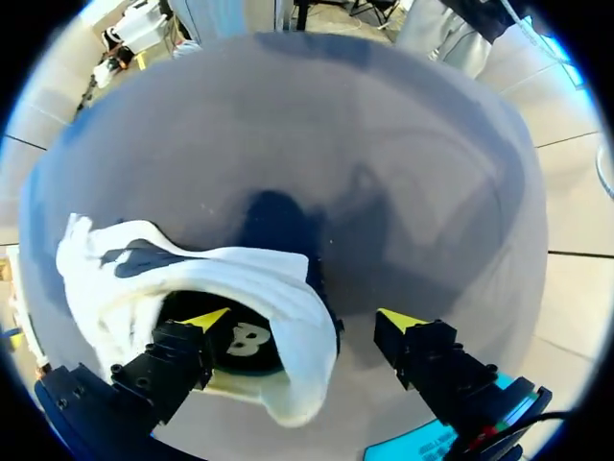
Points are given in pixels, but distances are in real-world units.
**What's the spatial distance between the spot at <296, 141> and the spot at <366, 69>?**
Roughly 0.143 m in a straight line.

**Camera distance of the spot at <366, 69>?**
I'd say 0.177 m.

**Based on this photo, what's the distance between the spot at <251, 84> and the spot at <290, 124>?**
Best guess: 0.069 m.

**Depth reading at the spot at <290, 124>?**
It's roughly 0.170 m from the lens.

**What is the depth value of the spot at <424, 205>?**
About 0.185 m.

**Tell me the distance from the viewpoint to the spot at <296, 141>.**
It's about 0.171 m away.

